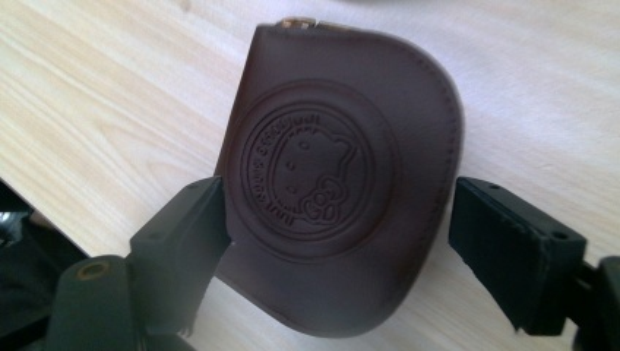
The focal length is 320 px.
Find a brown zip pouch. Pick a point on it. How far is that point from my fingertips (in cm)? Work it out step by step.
Where the fingertips would meet: at (334, 193), depth: about 11.2 cm
Brown zip pouch: at (338, 161), depth: about 10.9 cm
Forward = object depth - fingertip depth = 10.9 - 11.2 = -0.3 cm
Right of the fingertips: about 0.1 cm
Down from the fingertips: about -1.1 cm
Total distance = sqrt(forward^2 + right^2 + down^2) = sqrt((-0.3)^2 + 0.1^2 + (-1.1)^2) = 1.1 cm
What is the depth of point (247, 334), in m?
0.157
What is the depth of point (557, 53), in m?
0.110
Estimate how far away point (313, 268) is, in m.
0.113
